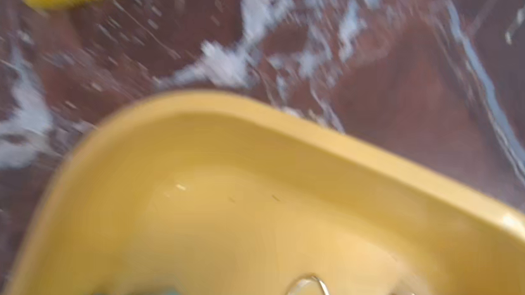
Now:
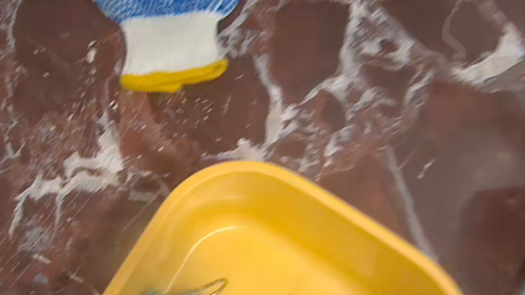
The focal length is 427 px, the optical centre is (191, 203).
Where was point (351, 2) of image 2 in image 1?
out of view
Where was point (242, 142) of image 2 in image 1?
[210, 49]
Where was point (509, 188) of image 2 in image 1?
out of view
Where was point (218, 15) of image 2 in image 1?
out of view
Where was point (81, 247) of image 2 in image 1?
[17, 242]
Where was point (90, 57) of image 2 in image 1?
out of view
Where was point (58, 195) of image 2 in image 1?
out of view
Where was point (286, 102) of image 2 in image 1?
out of view
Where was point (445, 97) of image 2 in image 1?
out of view
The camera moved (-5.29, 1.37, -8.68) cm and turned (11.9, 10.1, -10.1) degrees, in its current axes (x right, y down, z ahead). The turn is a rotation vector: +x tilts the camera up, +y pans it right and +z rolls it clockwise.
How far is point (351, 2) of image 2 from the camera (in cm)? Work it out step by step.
In image 1: out of view, so can't triangulate
Depth by eye ≈ 31.8 cm
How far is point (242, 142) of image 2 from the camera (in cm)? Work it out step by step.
In image 1: (210, 49)
Lens distortion: small, but non-square pixels can throw off triangulation
Depth by eye ≈ 28.7 cm
